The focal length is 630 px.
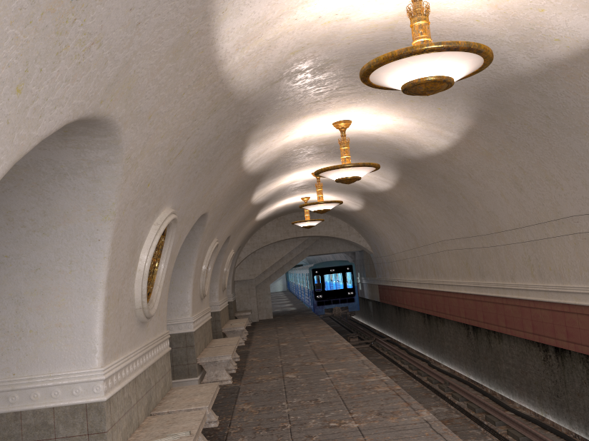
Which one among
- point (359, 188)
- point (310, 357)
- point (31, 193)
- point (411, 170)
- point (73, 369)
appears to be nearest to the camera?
point (31, 193)

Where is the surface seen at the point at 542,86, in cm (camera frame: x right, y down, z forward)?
(260, -140, 653)

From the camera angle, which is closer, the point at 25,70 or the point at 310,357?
the point at 25,70

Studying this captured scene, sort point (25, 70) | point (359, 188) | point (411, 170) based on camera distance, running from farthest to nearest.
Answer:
point (359, 188), point (411, 170), point (25, 70)

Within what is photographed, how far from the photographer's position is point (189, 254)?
10918mm

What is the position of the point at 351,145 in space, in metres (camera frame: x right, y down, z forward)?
(1.04, -1.37, 11.47)

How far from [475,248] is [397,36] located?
23.5 feet

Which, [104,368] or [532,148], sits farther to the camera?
[532,148]

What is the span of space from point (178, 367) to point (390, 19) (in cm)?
746

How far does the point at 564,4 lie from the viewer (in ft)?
16.5

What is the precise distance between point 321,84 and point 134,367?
12.1ft

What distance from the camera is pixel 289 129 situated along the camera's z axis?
909 cm

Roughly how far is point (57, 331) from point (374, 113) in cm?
560

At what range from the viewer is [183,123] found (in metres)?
5.36

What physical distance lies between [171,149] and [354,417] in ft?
13.5

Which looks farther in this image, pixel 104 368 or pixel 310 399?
pixel 310 399

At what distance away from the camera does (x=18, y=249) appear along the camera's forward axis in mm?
4968

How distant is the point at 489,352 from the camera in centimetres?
1284

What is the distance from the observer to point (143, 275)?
6.27 meters

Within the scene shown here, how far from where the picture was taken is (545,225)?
9040 mm

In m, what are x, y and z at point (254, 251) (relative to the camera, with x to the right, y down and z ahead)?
(-1.51, 1.16, 23.88)

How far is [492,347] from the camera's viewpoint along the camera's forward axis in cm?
1259

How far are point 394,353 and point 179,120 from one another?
15432mm
